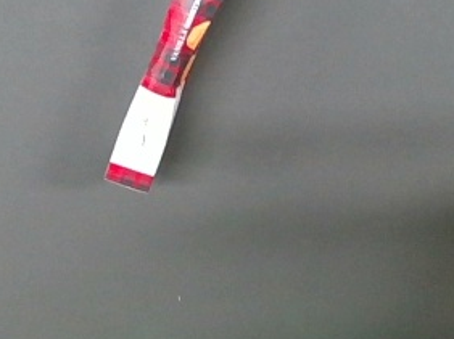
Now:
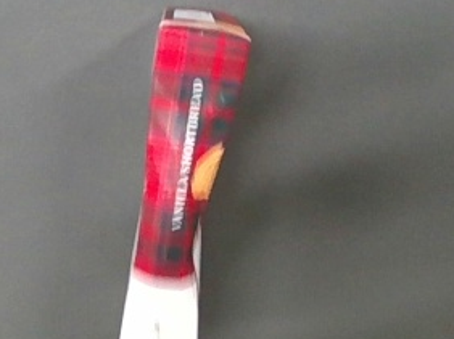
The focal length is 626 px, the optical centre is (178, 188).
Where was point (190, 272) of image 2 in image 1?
[173, 95]
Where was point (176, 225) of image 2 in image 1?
[174, 57]
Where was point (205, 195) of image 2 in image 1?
[193, 46]
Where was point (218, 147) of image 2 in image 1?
[207, 21]
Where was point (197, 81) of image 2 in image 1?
out of view
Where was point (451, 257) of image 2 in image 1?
[336, 152]
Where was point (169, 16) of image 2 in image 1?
out of view
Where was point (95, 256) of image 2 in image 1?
[110, 93]
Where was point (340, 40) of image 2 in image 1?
out of view
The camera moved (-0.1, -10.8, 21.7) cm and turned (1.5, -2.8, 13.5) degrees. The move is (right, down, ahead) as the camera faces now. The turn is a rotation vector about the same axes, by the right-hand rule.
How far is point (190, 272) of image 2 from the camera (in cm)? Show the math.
Match in image 1: (173, 95)
Lens distortion: small
With the camera's turn undone = (173, 95) rotated by (-1.5, 2.8, -13.5) degrees = (184, 112)
Parallax in y = 112 - 272 = -160 px
Pixels from centre = 112 - 188 = -76 px
Depth = (focal length * move down - pixels from centre * move ahead) / parallax = (626 * (-10.8) - (-76) * 21.7) / (-160) = (-6760.8 - (-1649.2)) / (-160) = -5111.6 / (-160) = 31.9 cm
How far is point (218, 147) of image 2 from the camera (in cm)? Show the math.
Match in image 1: (207, 21)
Lens distortion: small
With the camera's turn undone = (207, 21) rotated by (-1.5, 2.8, -13.5) degrees = (199, 32)
Parallax in y = 32 - 147 = -115 px
Pixels from centre = 32 - 188 = -156 px
Depth = (focal length * move down - pixels from centre * move ahead) / parallax = (626 * (-10.8) - (-156) * 21.7) / (-115) = (-6760.8 - (-3385.2)) / (-115) = -3375.6 / (-115) = 29.4 cm
